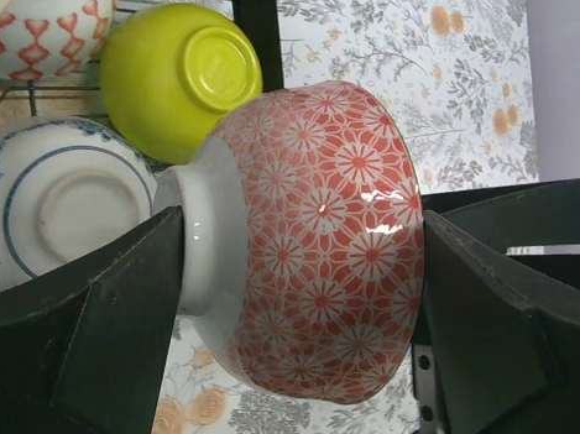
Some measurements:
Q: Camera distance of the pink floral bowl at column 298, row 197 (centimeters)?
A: approx. 13.3 centimeters
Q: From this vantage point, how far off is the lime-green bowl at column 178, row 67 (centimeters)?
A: approx. 28.1 centimeters
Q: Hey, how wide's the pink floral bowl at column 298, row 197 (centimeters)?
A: approx. 7.0 centimeters
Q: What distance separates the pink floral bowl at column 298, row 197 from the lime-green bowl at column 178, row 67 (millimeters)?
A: approx. 177 millimeters
